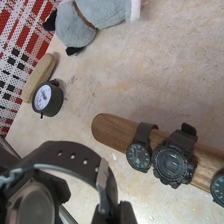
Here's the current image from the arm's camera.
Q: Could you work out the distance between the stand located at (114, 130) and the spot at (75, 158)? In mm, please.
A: 199 mm.
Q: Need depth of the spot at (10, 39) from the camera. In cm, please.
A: 55.5 cm.
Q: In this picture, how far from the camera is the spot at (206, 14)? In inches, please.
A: 13.7 in.
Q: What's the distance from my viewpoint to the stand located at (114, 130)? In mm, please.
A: 281 mm.
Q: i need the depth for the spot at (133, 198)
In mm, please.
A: 322 mm.
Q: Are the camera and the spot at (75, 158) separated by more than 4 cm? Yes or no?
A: Yes.
